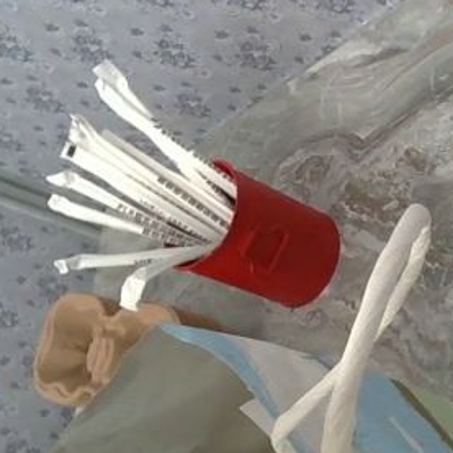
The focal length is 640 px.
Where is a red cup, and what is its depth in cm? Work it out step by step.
Location: (277, 252)
Edge pixels: (248, 291), (282, 194)
Apparent size = √((282 - 248)² + (291 - 194)²) = 103 px
Actual size ≈ 8.4 cm
Distance from the camera = focal length · actual size / apparent size = 640 · 8.4 / 103 = 52.2 cm
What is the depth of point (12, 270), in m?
0.88
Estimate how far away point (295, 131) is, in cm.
65.5
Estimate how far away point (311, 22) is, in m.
0.65
